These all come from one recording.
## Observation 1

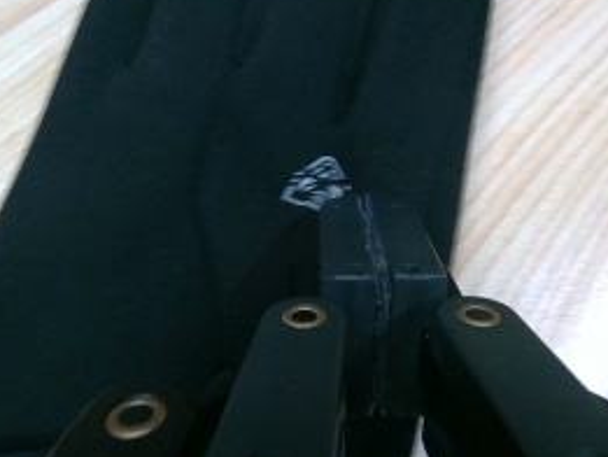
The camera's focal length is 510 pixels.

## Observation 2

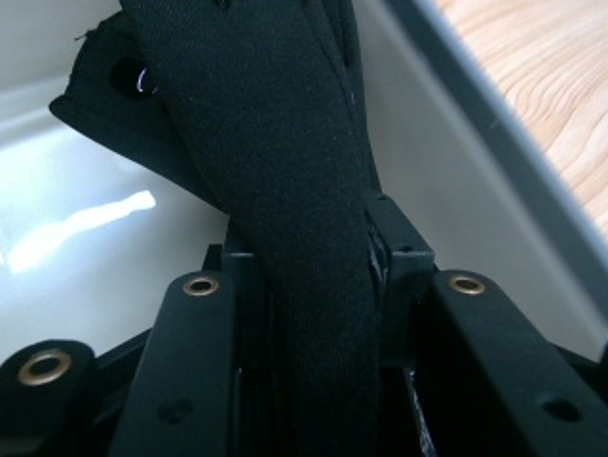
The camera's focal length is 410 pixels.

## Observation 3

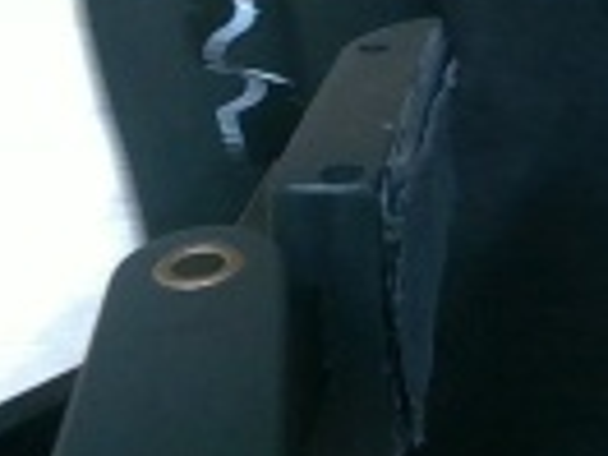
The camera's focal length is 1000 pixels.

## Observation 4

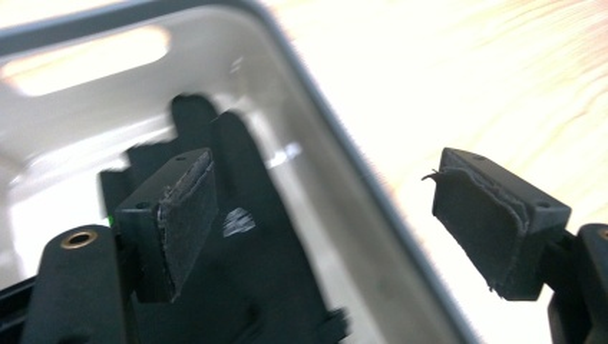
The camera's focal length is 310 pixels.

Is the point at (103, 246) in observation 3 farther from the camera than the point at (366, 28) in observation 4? No.
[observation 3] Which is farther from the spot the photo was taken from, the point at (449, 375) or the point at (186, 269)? The point at (449, 375).
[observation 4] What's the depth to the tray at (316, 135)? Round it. 17 cm.
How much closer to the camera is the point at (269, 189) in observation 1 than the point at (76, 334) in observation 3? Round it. 4 cm.
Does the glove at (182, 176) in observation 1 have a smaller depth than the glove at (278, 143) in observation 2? No.
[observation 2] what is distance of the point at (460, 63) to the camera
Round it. 13 cm.
